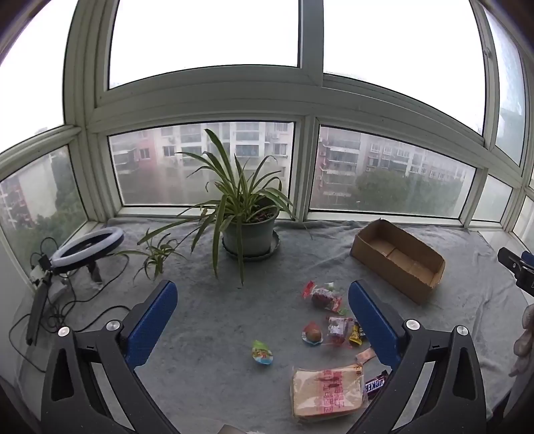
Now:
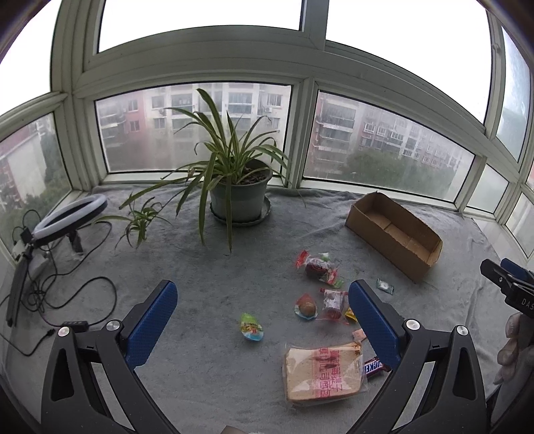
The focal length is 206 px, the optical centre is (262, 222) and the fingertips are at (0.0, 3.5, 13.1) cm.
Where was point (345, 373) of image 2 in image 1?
[347, 391]
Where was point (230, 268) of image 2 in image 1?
[242, 300]
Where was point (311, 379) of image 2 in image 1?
[315, 397]
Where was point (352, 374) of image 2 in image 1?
[354, 392]
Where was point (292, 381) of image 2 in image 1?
[298, 399]
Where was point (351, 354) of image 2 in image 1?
[353, 374]
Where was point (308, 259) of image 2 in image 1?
[314, 290]
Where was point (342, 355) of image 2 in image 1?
[345, 376]
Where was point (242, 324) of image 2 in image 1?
[253, 350]
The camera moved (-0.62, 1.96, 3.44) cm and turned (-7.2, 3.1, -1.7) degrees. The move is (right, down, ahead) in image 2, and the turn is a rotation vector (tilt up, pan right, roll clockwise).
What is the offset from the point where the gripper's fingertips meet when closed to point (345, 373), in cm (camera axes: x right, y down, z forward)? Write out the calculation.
In image 1: (347, 391)
Lens distortion: too large to triangulate
Estimated depth ~ 19.9 cm
Right of the camera ~ 10.9 cm
Down from the camera ~ 19.8 cm
Offset = (right, down, depth) - fingertips = (10.9, 19.8, 19.9) - (0.0, 3.5, 13.1) = (10.9, 16.3, 6.8) cm
Between the fingers? no
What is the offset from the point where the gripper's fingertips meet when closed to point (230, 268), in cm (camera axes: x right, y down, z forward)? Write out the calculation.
In image 1: (242, 300)
Lens distortion: small
With the camera's turn undone = (242, 300) rotated by (7.2, -3.1, 1.7) degrees = (230, 271)
Disparity in y = 271 - 268 = 3 px, too small to triangulate
Estimated depth ~ 37.5 cm
Right of the camera ~ -6.1 cm
Down from the camera ~ 8.7 cm
Offset = (right, down, depth) - fingertips = (-6.1, 8.7, 37.5) - (0.0, 3.5, 13.1) = (-6.1, 5.2, 24.4) cm
Between the fingers? no
